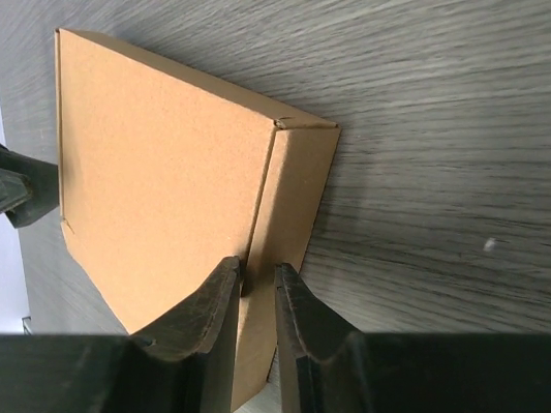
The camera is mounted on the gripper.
Operator: Is the spot at pixel (371, 252) nearer to the camera than the spot at pixel (35, 174), or the other way round?
Robot: spot at pixel (371, 252)
Operator: Is the spot at pixel (181, 219) nearer to the camera than the spot at pixel (274, 158), or the other way round?
Robot: spot at pixel (274, 158)
Operator: Is the spot at pixel (288, 185) nearer to the camera than the spot at pixel (513, 238), or the other way round?
Robot: spot at pixel (513, 238)
Operator: What is the depth value of the spot at pixel (252, 217) in mm?
Robot: 137
